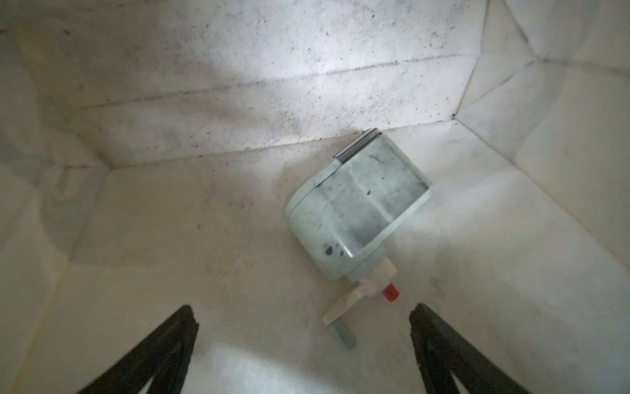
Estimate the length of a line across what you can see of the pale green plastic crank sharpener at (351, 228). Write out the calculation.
Actual size ≈ 8.3 cm
Edge pixels: (305, 179), (395, 273)
Apparent size = √((395 - 305)² + (273 - 179)²) = 130 px
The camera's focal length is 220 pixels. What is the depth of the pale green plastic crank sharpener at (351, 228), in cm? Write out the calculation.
Distance = focal length × actual size / apparent size = 220 × 8.3 / 130 = 14.0 cm
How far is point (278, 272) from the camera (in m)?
0.166
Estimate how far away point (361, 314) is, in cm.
15.4
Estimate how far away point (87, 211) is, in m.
0.189
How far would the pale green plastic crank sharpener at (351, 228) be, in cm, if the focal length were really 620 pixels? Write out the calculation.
Distance = focal length × actual size / apparent size = 620 × 8.3 / 130 = 39.6 cm
